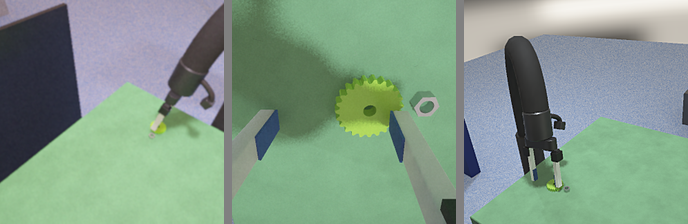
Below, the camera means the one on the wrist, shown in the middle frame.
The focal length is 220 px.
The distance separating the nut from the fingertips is 69 millimetres.
